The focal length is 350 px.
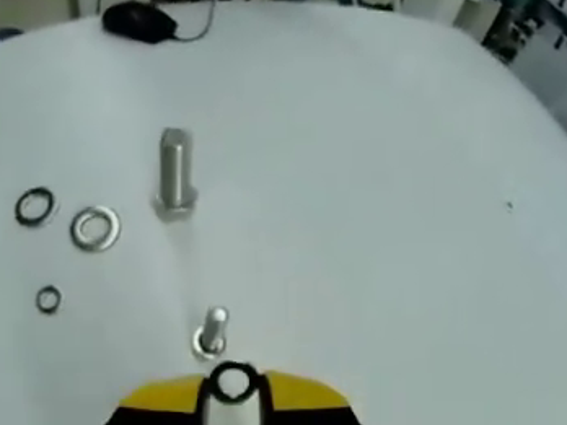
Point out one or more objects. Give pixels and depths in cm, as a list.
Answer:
- small washer [232,385]: 18.1 cm
- small bolt [210,334]: 16.6 cm

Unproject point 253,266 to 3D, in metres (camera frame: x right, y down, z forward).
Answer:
(-0.020, 0.036, 0.231)

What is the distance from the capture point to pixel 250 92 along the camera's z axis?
34.7cm

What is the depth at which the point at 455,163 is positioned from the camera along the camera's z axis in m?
0.377

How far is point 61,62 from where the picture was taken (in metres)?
0.314

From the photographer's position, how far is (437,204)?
323 millimetres

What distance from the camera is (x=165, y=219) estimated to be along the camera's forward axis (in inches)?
9.22

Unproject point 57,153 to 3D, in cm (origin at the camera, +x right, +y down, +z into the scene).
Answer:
(-18.6, -5.2, 24.1)

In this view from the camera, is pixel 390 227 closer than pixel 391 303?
No

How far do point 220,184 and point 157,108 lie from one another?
0.109 meters

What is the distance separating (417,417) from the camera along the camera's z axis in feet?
0.647

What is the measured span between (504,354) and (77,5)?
9.881 feet

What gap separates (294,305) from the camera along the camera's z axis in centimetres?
22.3

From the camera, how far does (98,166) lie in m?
0.244

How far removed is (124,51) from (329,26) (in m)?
0.340

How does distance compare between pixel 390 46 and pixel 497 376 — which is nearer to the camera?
pixel 497 376

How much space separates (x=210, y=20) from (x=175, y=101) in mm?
211

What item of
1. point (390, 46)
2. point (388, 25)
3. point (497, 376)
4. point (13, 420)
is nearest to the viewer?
point (13, 420)
